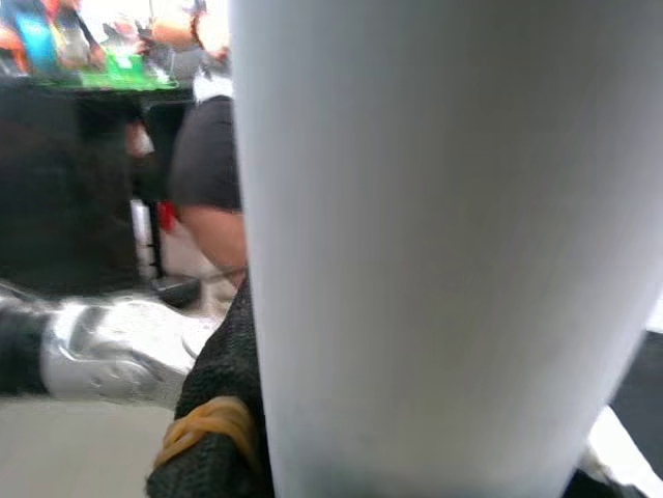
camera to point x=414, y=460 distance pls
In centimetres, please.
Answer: 6.1 cm.
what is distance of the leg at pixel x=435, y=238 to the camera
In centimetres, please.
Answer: 4.6 cm.
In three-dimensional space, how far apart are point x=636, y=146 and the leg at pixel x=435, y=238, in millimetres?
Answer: 22 mm.
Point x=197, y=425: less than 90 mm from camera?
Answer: Yes.
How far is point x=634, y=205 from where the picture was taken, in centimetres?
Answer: 4.6 cm.
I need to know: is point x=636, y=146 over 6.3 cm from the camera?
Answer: No.
